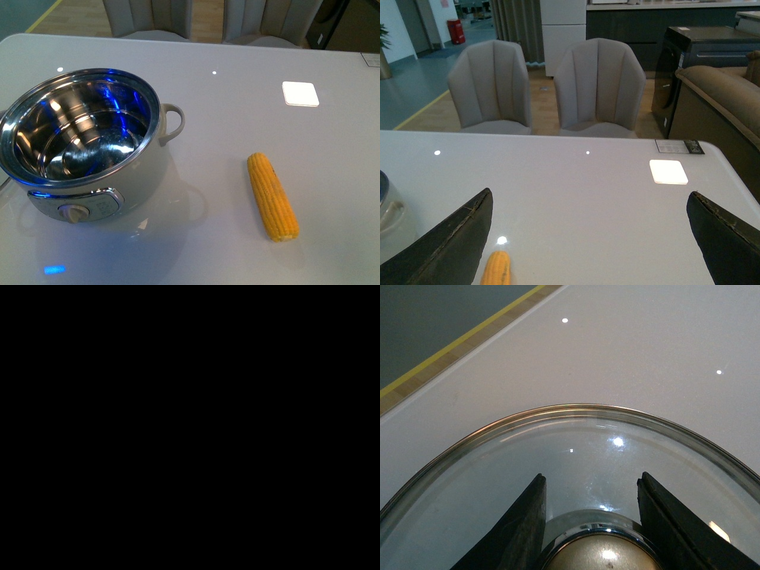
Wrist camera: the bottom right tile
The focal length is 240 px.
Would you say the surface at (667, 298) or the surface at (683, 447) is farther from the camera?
Between the surface at (667, 298) and the surface at (683, 447), the object deeper in the scene is the surface at (667, 298).
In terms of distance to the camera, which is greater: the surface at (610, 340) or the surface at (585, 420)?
Between the surface at (610, 340) and the surface at (585, 420), the greater distance from the camera belongs to the surface at (610, 340).
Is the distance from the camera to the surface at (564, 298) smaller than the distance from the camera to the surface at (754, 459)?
nope
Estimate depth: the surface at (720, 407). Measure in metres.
The depth of the surface at (720, 407) is 0.192 m.
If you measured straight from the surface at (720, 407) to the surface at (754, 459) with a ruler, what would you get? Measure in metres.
From the surface at (720, 407) to the surface at (754, 459) it is 0.050 m.
